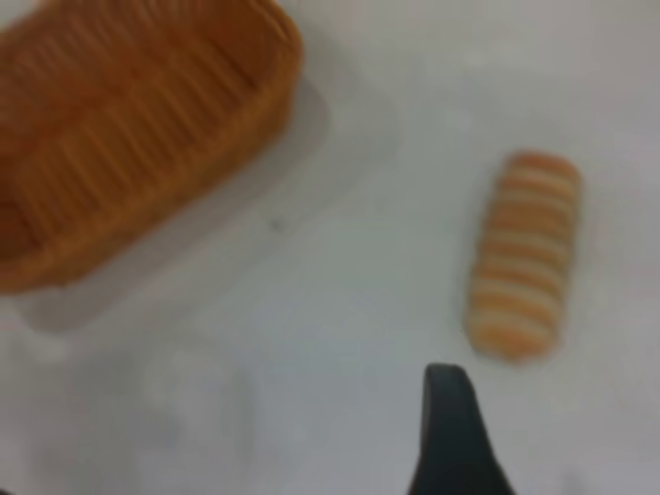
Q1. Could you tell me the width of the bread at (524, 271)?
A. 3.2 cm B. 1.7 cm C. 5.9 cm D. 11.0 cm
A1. C. 5.9 cm

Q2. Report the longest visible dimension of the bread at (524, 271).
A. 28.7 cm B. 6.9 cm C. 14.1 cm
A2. C. 14.1 cm

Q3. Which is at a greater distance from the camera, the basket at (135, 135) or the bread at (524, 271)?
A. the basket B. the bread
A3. A. the basket

